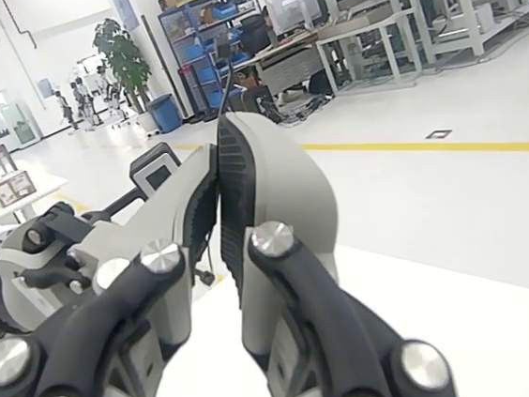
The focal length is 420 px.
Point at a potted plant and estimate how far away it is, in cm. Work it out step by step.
Position in the image: (117, 45)
Edges: (103, 21), (148, 102)
Size in pixels = √((148 − 103)² + (102 − 21)²) = 93 px
Physical size ≈ 117.5 cm
Distance = focal length × physical size ÷ size in pixels = 420 × 117.5 ÷ 93 = 530.6 cm
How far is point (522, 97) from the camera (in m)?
2.563
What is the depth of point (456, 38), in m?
3.640
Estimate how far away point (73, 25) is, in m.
6.748
